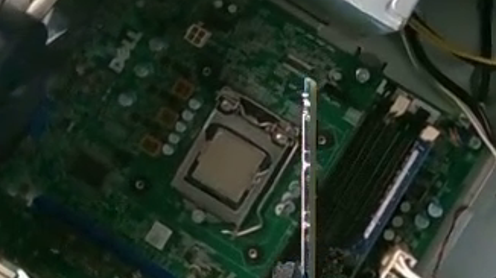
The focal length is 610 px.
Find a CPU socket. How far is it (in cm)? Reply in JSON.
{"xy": [245, 145], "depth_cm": 33.6}
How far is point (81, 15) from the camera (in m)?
0.287
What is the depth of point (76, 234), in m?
0.326
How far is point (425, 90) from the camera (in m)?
0.342
